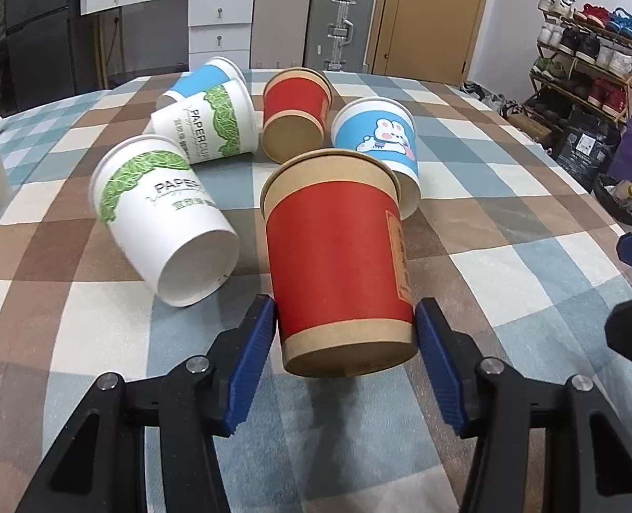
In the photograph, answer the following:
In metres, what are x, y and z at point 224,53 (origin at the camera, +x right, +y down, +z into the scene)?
(-0.539, -1.109, 1.478)

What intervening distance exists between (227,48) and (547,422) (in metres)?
1.917

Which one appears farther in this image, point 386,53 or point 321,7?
point 386,53

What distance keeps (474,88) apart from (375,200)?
9.310 ft

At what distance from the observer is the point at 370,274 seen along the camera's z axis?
117mm

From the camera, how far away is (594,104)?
3.651ft

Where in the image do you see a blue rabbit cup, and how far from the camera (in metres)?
[385,143], 0.219 metres

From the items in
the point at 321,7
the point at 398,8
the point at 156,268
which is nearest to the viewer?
the point at 156,268

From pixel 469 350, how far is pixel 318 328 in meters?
0.052

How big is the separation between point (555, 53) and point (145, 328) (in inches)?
93.74

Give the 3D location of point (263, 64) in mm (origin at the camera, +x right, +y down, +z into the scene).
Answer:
(-323, -1072, 1571)

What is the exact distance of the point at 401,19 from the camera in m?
2.023

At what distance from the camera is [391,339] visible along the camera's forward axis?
10.7cm

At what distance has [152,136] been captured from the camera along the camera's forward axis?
17.5 cm

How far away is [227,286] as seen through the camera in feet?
0.633

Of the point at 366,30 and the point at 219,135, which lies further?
the point at 366,30

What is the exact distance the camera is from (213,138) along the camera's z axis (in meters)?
0.255

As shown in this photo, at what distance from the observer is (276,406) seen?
0.478ft
